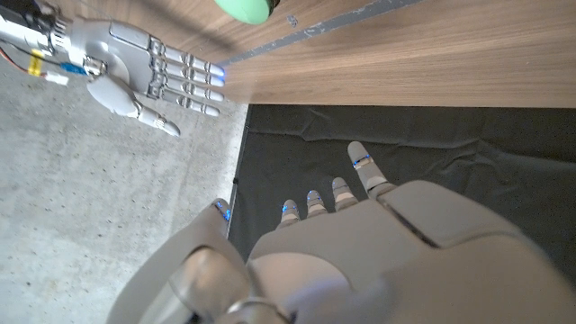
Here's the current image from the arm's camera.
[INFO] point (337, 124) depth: 54.2 centimeters
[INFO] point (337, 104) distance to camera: 54.9 centimeters
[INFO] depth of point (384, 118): 45.1 centimeters
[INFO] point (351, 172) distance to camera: 48.7 centimeters
